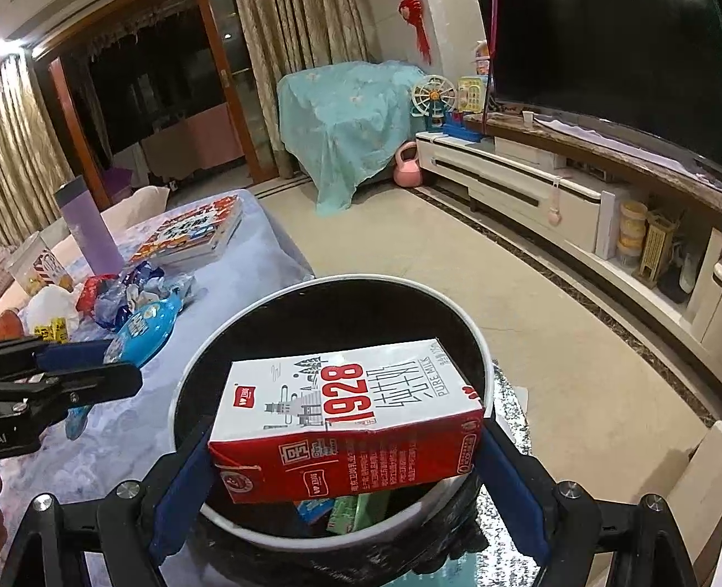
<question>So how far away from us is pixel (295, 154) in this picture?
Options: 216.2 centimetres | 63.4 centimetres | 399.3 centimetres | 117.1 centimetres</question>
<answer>216.2 centimetres</answer>
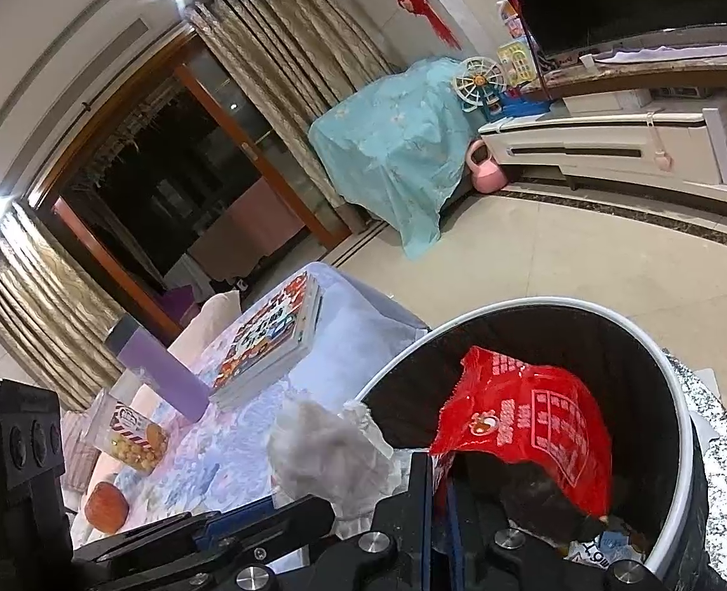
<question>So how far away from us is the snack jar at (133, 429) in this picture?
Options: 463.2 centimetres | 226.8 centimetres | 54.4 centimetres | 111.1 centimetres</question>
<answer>54.4 centimetres</answer>
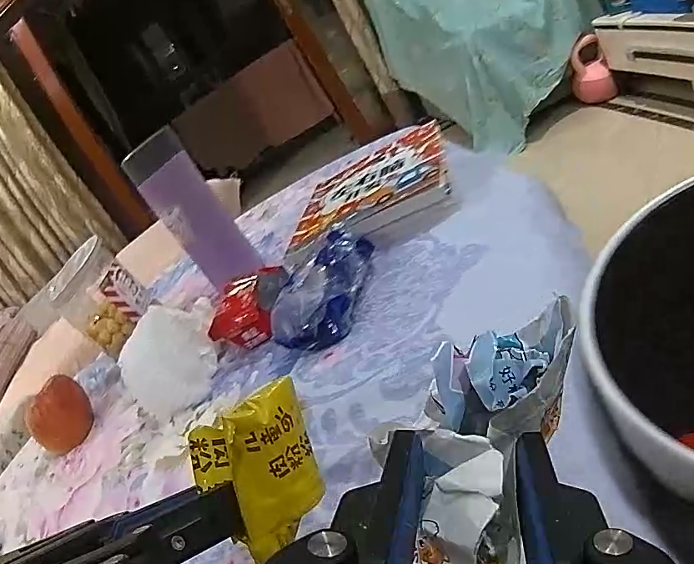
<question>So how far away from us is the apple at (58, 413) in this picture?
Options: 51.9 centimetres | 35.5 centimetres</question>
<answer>51.9 centimetres</answer>
